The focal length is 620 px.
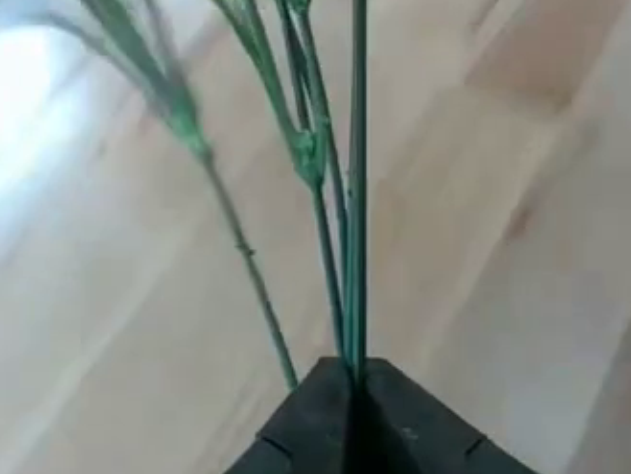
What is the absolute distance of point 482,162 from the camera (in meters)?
0.20

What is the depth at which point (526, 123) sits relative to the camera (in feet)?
0.69

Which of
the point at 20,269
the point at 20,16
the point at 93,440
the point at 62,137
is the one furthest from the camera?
the point at 20,16

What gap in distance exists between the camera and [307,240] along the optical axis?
0.20 meters

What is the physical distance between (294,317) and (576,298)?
0.08 metres

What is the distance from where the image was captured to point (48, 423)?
177 mm

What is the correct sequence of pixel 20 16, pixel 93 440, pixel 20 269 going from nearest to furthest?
pixel 93 440 < pixel 20 269 < pixel 20 16

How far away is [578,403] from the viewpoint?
164mm

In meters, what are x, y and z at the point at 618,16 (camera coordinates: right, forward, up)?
(0.107, 0.227, 0.077)

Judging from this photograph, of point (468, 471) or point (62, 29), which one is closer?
point (468, 471)

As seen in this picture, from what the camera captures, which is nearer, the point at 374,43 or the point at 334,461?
the point at 334,461

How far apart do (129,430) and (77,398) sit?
0.02 m

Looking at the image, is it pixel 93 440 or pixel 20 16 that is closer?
pixel 93 440

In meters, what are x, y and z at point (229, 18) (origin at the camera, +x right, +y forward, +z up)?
(-0.033, 0.240, 0.082)

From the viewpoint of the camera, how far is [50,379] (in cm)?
18.3

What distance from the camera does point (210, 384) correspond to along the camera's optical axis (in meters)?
0.18

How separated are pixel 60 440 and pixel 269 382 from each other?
6.3 cm

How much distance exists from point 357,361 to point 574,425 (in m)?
0.09

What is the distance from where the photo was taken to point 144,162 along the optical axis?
0.22 meters

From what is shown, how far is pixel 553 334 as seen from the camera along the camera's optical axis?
0.17 metres

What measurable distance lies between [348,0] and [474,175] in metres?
0.09

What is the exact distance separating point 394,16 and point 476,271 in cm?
10.9

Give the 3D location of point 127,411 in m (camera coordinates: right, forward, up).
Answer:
(-0.055, 0.176, -0.051)
